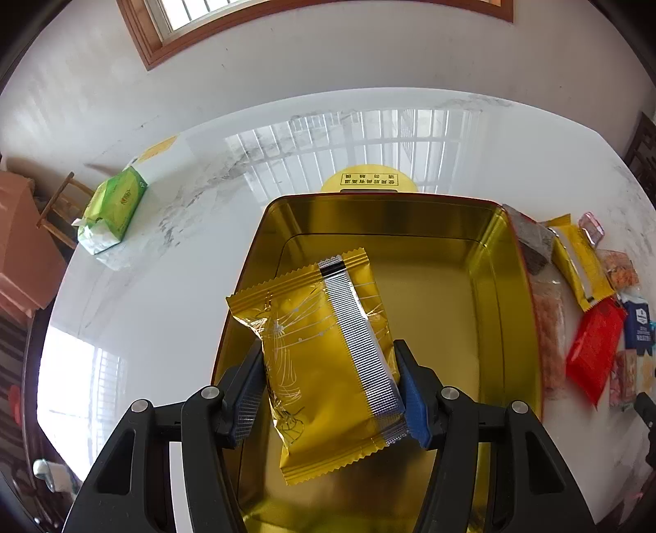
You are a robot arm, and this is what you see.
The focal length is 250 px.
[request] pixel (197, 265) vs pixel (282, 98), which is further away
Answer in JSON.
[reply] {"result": "pixel (282, 98)"}
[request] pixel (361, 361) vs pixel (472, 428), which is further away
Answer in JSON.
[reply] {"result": "pixel (361, 361)"}
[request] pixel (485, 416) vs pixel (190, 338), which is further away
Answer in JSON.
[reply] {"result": "pixel (190, 338)"}
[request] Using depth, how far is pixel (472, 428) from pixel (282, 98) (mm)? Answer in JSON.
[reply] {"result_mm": 1109}
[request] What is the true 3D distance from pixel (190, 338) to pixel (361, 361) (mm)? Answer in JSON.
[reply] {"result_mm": 162}
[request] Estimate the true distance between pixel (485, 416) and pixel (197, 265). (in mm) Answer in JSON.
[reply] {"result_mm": 251}
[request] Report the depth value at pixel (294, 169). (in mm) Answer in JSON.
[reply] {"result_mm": 271}
